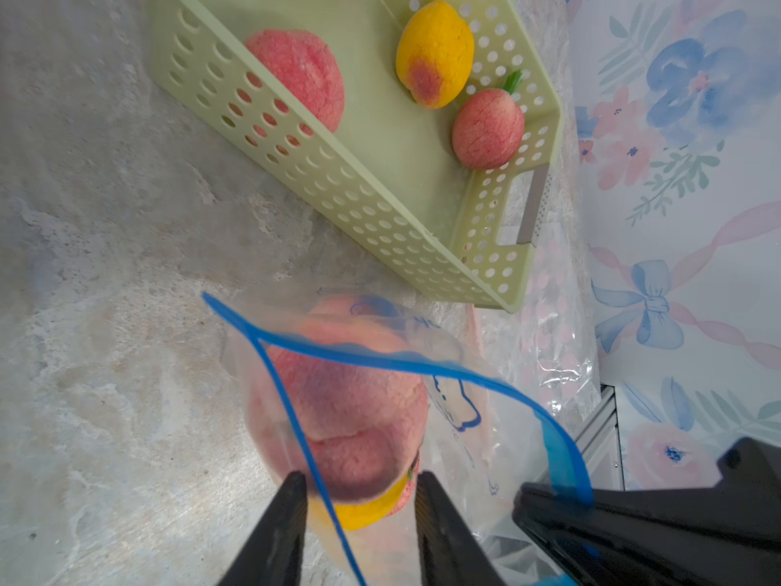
After a left-right flip of the image, is the pink fruit located at (491, 120) to the right or left of the fuzzy round pink peach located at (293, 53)?
[1] left
[2] right
[1] left
If you flipped this picture across its horizontal axis, on which side of the pink fruit located at (491, 120) would the fuzzy round pink peach be: right or left?
[1] left
[2] right
[1] left
